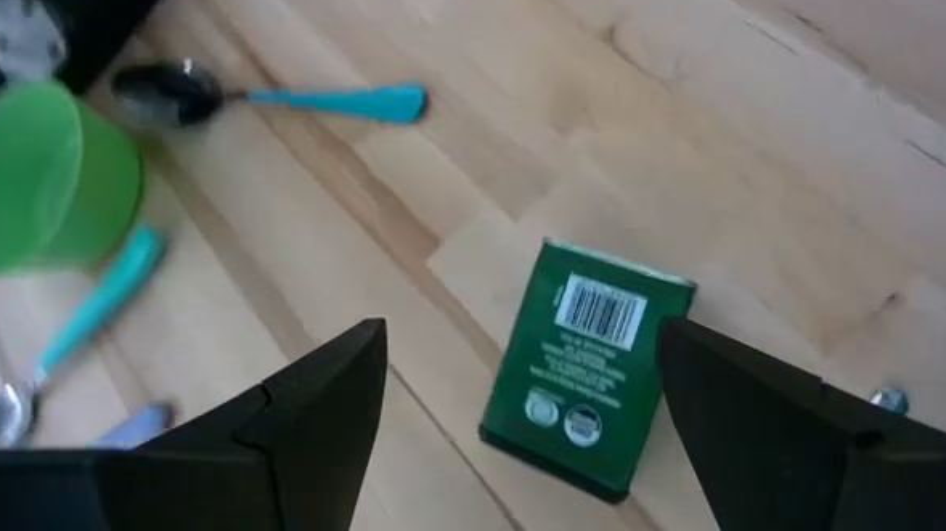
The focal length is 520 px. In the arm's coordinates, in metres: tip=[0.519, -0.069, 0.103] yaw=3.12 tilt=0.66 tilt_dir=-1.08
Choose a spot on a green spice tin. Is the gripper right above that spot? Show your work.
Green spice tin: at (588, 366)
Spot straight below the gripper: (588, 347)
Gap right in the image ≈ -0.001 m
Gap up in the image ≈ -0.007 m
Image right, in the arm's axes = (cos(yaw), sin(yaw)) = (cos(3.12), sin(3.12)) = (-1.000, 0.022)
Image up, in the arm's axes = (-sin(yaw), cos(yaw)) = (-0.022, -1.000)
Move = gap right × image right + gap up × image up = -0.001 × (-1.000, 0.022) + (-0.007) × (-0.022, -1.000) = (0.001, 0.007) m
Target = tip + move = (0.519, -0.069) + (0.001, 0.007) = (0.520, -0.062) m
Length of the move = √(0.001² + 0.007²) = 0.007 m
Lined up (within 0.02 m)? 0.007 < 0.02, so yes
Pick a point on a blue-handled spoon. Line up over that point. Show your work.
Blue-handled spoon: at (278, 98)
Spot straight below the gripper: (588, 347)
Gap right in the image ≈ -0.172 m
Gap up in the image ≈ 0.140 m
Image right, in the arm's axes = (cos(yaw), sin(yaw)) = (cos(3.12), sin(3.12)) = (-1.000, 0.022)
Image up, in the arm's axes = (-sin(yaw), cos(yaw)) = (-0.022, -1.000)
Move = gap right × image right + gap up × image up = -0.172 × (-1.000, 0.022) + 0.140 × (-0.022, -1.000) = (0.169, -0.144) m
Target = tip + move = (0.519, -0.069) + (0.169, -0.144) = (0.688, -0.213) m
Length of the move = √(0.169² + (-0.144)²) = 0.222 m
Lined up to begin with (within 0.02 m)? 0.222 ≥ 0.02, so no
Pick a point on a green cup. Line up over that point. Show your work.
Green cup: at (24, 178)
Spot straight below the gripper: (588, 347)
Gap right in the image ≈ -0.354 m
Gap up in the image ≈ 0.108 m
Image right, in the arm's axes = (cos(yaw), sin(yaw)) = (cos(3.12), sin(3.12)) = (-1.000, 0.022)
Image up, in the arm's axes = (-sin(yaw), cos(yaw)) = (-0.022, -1.000)
Move = gap right × image right + gap up × image up = -0.354 × (-1.000, 0.022) + 0.108 × (-0.022, -1.000) = (0.352, -0.116) m
Target = tip + move = (0.519, -0.069) + (0.352, -0.116) = (0.871, -0.185) m
Length of the move = √(0.352² + (-0.116)²) = 0.371 m
Lined up to begin with (within 0.02 m)? 0.371 ≥ 0.02, so no
